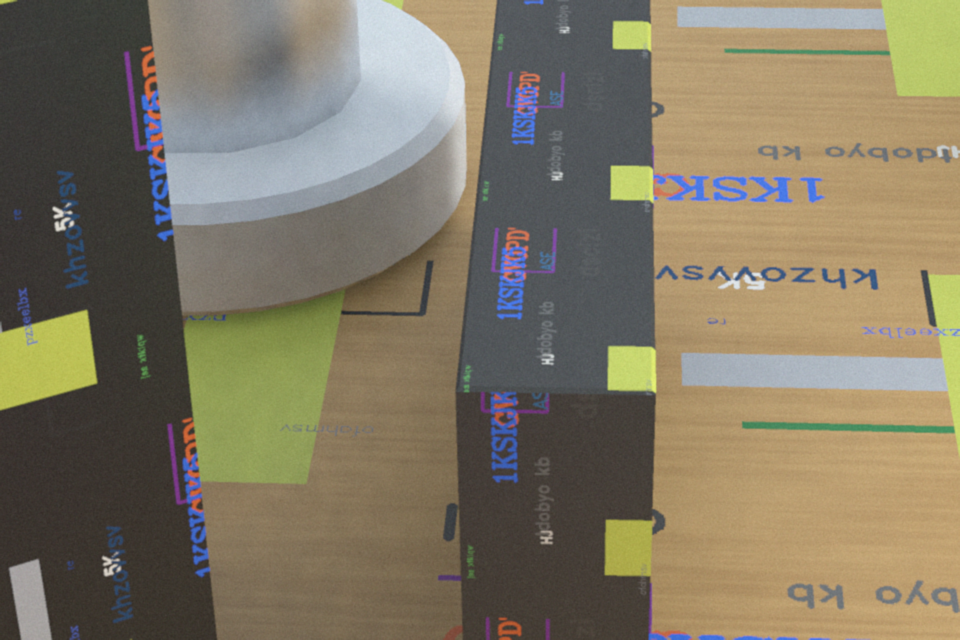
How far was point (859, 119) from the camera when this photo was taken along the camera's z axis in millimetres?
710

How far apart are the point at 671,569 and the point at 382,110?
0.174m

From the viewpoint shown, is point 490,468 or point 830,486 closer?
point 490,468

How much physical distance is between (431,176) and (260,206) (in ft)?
0.180

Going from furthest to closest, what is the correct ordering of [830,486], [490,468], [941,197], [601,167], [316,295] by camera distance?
1. [941,197]
2. [316,295]
3. [830,486]
4. [601,167]
5. [490,468]

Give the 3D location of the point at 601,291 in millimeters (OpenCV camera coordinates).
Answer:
(24, -6, 465)

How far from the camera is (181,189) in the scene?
61.5 cm

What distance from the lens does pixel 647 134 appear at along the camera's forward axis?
0.516 meters

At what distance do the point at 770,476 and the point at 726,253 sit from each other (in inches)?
3.93

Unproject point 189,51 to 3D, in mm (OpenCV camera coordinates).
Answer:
(-76, -70, 613)

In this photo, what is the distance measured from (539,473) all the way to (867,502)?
136 millimetres

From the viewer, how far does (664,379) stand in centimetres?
60.0

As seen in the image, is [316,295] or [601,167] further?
[316,295]

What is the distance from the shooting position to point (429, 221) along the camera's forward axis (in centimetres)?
64.8

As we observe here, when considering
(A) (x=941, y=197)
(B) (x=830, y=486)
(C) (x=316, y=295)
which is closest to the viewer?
(B) (x=830, y=486)

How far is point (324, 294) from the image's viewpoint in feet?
2.076

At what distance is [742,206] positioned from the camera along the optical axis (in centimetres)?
66.9

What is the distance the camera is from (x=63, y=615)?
45.9 centimetres

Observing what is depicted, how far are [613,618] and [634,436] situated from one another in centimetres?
4.6

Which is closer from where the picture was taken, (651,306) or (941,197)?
(651,306)

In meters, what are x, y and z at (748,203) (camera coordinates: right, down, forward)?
(0.077, -0.033, 0.671)

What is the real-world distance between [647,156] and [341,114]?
158 mm

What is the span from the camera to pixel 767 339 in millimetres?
614
